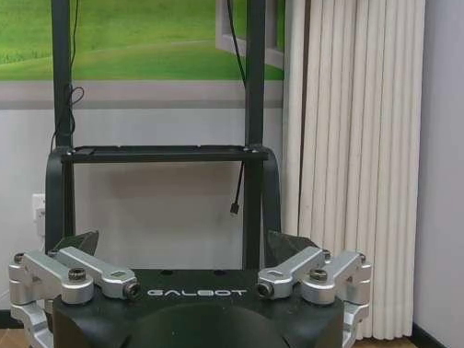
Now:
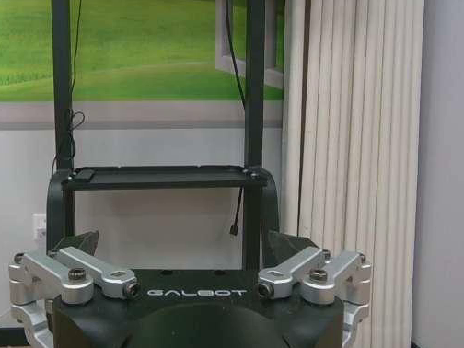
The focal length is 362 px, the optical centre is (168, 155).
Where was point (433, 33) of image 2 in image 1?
[435, 10]
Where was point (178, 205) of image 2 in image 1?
[178, 186]
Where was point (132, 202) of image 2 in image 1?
[131, 182]
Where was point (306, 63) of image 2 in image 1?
[307, 41]
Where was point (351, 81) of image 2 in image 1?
[352, 59]
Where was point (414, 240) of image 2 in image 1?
[415, 220]
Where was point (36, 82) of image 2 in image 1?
[35, 61]
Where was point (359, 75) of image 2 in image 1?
[360, 52]
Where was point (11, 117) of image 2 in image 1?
[10, 96]
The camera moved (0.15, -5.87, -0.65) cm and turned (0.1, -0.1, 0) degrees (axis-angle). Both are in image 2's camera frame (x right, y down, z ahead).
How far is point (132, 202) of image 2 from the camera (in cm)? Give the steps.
In image 1: (131, 182)
Lens distortion: small
Without the rotation = (131, 182) rotated by (-0.1, 0.1, 0) degrees = (132, 183)
Parallax in y = 183 - 202 = -19 px
Pixels from centre = 183 - 155 = 28 px
Depth = (focal length · move down - pixels from centre · move ahead) / parallax = (362 · (-5.87) - 28 · (-0.65)) / (-19) = (-2124.94 - (-18.2)) / (-19) = -2106.74 / (-19) = 110.9 cm
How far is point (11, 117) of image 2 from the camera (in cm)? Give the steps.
In image 1: (10, 96)
Lens distortion: small
Without the rotation = (10, 96) rotated by (-0.1, 0.1, 0) degrees = (11, 97)
Parallax in y = 97 - 117 = -20 px
Pixels from centre = 97 - 155 = -58 px
Depth = (focal length · move down - pixels from centre · move ahead) / parallax = (362 · (-5.87) - (-58) · (-0.65)) / (-20) = (-2124.94 - 37.7) / (-20) = -2162.64 / (-20) = 108.1 cm
